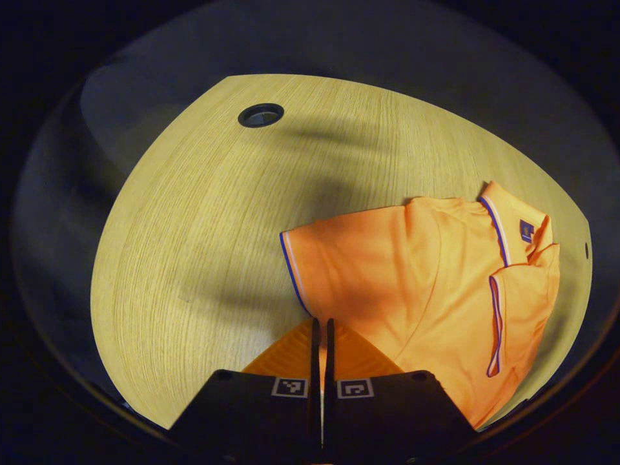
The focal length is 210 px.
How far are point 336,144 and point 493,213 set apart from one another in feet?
0.708

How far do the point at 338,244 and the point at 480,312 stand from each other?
0.179m

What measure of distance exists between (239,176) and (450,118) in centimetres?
35.8

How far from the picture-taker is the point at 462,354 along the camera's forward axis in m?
0.132

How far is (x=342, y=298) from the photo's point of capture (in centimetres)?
16.0

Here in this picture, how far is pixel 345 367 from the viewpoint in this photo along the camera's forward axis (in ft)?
0.263

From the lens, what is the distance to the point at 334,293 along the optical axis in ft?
0.530

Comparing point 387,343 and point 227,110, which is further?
point 227,110

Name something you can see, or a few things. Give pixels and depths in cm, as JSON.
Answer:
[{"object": "orange polo shirt", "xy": [438, 278], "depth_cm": 16.0}, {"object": "wooden table", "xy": [199, 214], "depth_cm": 19.5}]

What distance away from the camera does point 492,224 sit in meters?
0.179

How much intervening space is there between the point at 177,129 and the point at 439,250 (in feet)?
1.315

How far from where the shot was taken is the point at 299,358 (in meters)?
0.091

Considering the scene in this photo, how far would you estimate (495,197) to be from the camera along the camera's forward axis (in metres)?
0.183

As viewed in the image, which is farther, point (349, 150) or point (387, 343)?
point (349, 150)

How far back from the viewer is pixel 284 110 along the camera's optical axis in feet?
0.805

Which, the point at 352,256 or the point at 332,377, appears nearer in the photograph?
the point at 332,377

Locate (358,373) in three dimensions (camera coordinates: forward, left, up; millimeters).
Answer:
(74, -21, -75)

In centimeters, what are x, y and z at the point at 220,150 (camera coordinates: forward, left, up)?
(22.2, 11.2, 11.5)
